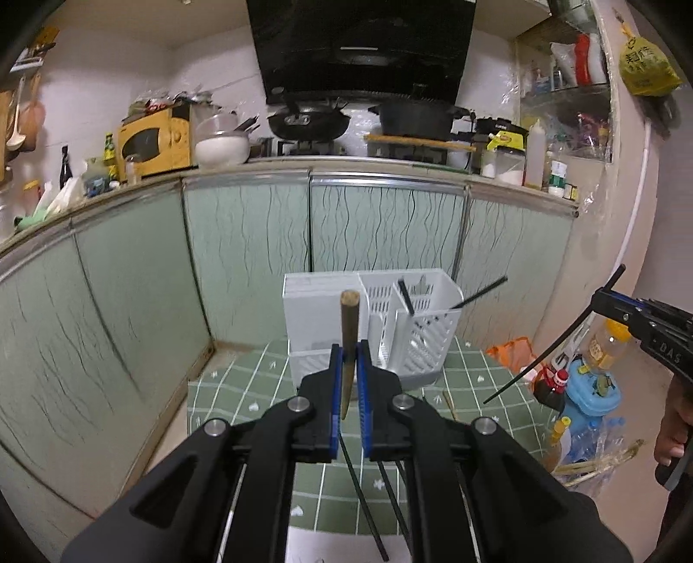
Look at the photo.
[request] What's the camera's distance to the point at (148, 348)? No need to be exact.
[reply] 0.63 m
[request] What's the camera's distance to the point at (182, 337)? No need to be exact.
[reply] 0.82 m
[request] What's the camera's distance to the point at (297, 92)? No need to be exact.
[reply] 0.99 m
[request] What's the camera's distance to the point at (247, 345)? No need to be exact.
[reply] 1.03 m
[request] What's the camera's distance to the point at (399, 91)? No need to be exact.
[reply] 0.94 m
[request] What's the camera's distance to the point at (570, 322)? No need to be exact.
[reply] 0.67 m
